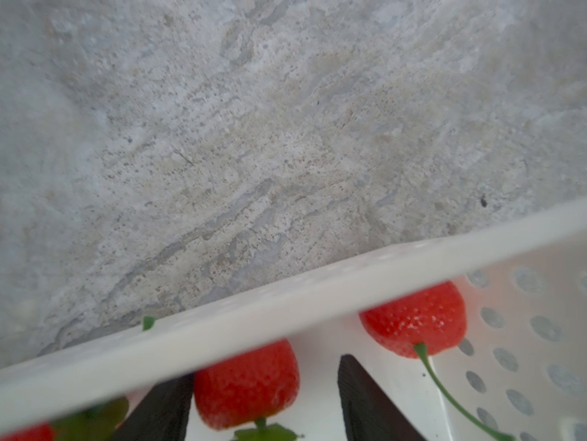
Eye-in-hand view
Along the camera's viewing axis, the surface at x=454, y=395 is 5.0 in out.
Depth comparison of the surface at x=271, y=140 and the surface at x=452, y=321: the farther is the surface at x=271, y=140.
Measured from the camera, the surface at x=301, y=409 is 4.6 in away.
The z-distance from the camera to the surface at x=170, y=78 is 4.7 in.
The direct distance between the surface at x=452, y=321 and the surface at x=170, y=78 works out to 6.4 in.
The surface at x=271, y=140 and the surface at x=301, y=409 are 4.9 in apart.
